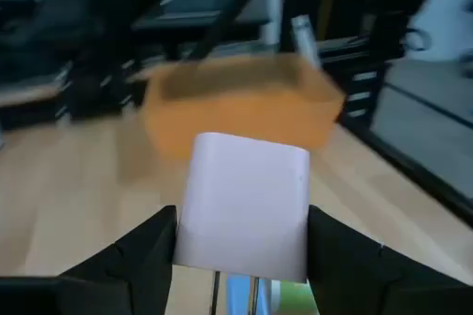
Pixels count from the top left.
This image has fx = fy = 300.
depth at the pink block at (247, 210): 9.4 cm
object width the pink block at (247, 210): 3.9 cm
